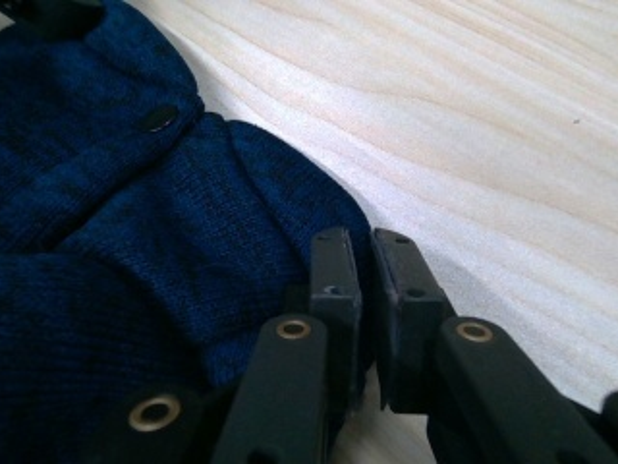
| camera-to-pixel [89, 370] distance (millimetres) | 69 |
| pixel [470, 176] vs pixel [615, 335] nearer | pixel [615, 335] |
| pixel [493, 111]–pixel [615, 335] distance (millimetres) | 73 |
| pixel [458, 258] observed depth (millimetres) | 117 |
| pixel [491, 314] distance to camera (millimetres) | 110 |
